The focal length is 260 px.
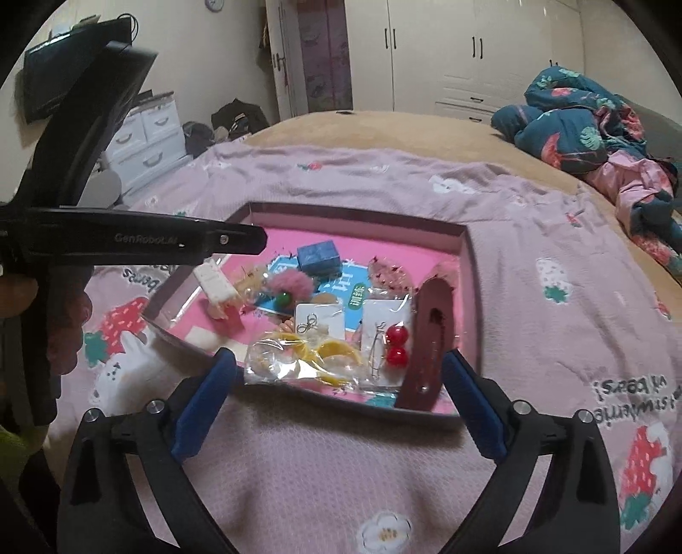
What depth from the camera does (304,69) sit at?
8.576 ft

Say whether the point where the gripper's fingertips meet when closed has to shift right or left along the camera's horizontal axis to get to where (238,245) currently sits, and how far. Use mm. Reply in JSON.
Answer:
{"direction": "left", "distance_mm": 61}

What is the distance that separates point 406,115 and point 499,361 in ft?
4.76

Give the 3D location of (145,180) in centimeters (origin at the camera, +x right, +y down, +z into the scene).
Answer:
(-104.7, -54.1, 105.4)

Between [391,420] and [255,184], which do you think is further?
[255,184]

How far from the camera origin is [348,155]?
0.54 meters

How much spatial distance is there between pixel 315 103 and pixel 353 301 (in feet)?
11.94

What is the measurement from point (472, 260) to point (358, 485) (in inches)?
9.00

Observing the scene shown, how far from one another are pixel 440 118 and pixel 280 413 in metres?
1.58

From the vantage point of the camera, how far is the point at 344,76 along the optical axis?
2.59 m

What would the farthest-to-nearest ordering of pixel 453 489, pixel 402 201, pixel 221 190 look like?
pixel 221 190
pixel 402 201
pixel 453 489

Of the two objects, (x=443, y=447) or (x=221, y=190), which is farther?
(x=221, y=190)

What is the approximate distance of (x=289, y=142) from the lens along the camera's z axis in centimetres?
77.8

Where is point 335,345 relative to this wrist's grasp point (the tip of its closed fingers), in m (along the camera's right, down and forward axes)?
(-0.004, 0.010, 0.053)

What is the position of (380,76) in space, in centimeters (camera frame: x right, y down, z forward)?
(38.6, -189.4, 185.8)

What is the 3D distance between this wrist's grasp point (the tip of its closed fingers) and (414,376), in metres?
0.07

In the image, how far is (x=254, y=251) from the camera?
0.540 ft

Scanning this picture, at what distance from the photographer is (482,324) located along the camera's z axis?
0.18m

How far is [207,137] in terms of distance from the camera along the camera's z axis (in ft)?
4.73

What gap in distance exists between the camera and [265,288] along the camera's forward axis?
0.25 m

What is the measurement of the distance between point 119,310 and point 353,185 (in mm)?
410

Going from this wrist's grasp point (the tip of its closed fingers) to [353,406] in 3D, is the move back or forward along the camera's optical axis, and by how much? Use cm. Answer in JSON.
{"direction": "forward", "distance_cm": 2.4}

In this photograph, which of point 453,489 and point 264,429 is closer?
point 453,489

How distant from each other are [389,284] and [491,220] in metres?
0.24

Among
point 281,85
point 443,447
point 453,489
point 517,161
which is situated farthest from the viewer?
point 281,85

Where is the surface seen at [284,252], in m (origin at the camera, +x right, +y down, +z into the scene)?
(-0.068, -0.034, 0.318)

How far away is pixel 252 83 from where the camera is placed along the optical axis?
6.627 ft
